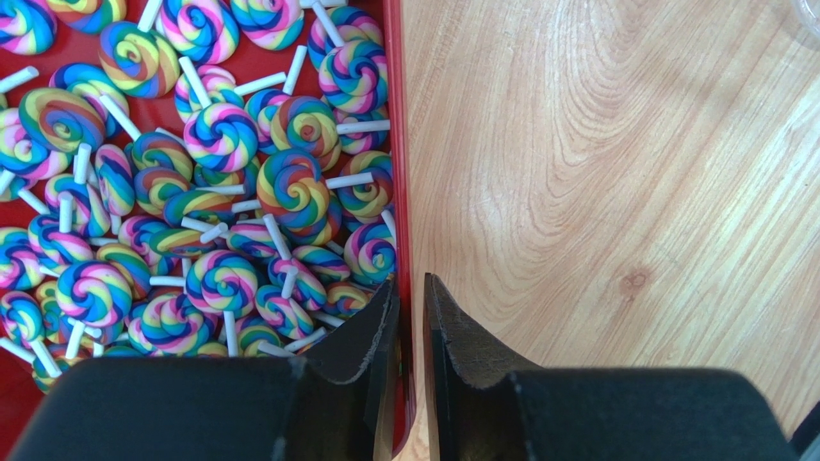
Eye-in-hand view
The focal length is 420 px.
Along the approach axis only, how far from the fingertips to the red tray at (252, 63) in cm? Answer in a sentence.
Along where the gripper points, the separation between its tips and the red tray at (252, 63) is 6.7 centimetres.
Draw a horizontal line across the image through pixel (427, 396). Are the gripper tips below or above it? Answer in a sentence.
In the image, the gripper tips are above pixel (427, 396).
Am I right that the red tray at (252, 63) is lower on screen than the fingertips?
No.
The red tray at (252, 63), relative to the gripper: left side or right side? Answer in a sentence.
With respect to the fingers, the red tray at (252, 63) is located on the left.
